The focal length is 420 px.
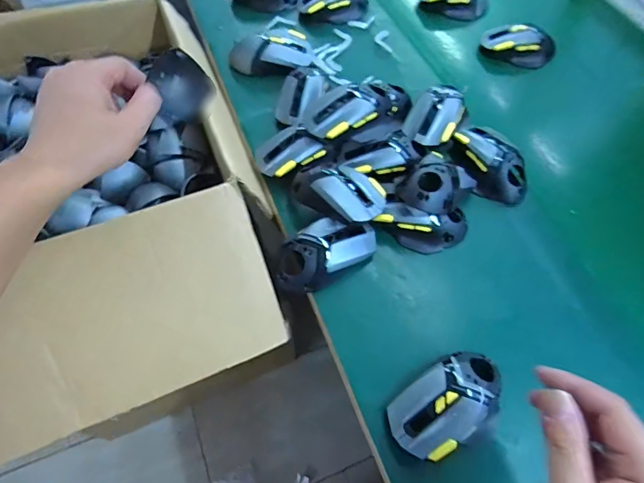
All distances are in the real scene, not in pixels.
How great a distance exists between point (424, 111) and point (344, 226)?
20.9 cm

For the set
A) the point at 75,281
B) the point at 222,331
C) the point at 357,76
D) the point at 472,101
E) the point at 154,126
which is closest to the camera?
the point at 75,281

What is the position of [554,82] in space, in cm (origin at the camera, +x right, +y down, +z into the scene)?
(50.3, -34.5, 91.5)

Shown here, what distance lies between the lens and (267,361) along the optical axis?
1.07 m

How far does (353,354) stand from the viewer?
1.520 feet

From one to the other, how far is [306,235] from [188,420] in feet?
2.56

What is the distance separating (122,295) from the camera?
1.327ft

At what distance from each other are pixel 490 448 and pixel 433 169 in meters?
0.28

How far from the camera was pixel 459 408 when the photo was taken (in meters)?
0.37

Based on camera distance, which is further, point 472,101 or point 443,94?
point 472,101

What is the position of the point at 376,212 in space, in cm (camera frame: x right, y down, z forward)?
(5.9, -3.1, 45.4)

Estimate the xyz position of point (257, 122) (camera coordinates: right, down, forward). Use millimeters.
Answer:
(-91, -167, 591)

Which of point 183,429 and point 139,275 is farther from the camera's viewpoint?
point 183,429

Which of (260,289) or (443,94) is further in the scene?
(443,94)

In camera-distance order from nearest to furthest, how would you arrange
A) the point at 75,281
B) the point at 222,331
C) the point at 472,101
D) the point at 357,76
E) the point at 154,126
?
the point at 75,281, the point at 222,331, the point at 154,126, the point at 357,76, the point at 472,101

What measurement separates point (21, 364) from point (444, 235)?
43.3cm

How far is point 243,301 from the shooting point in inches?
17.20

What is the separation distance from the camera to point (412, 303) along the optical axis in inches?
19.20

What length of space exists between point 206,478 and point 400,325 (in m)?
0.75

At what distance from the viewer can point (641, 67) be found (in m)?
0.79

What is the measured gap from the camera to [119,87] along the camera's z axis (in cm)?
37.2

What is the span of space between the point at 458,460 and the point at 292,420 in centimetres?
70.6

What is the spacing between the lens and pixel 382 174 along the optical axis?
19.95 inches
